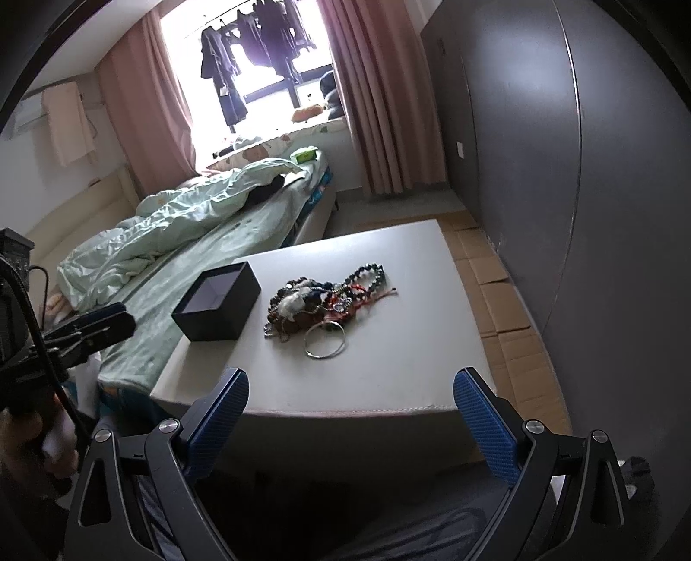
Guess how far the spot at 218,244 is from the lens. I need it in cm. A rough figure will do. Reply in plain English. Depth: 68 cm.
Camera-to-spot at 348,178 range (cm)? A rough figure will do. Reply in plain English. I'd estimate 179 cm.
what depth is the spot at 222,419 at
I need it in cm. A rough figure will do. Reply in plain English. It's about 8 cm away.
